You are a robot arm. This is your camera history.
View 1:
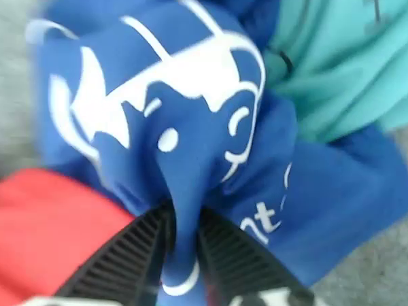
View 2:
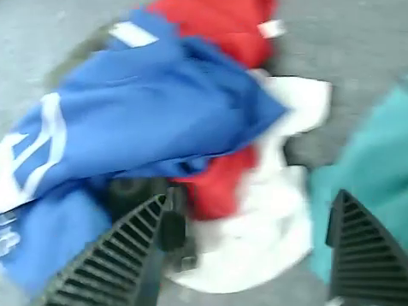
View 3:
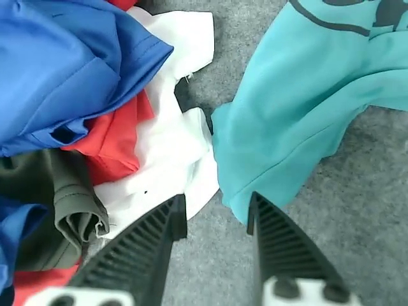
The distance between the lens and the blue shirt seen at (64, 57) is 0.141 m.
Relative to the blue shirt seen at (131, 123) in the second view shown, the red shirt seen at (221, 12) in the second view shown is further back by 0.098 m.
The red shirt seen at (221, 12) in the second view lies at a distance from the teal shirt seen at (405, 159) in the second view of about 0.199 m.
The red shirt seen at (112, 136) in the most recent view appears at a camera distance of 0.172 m.
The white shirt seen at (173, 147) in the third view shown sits 0.192 m from the camera.
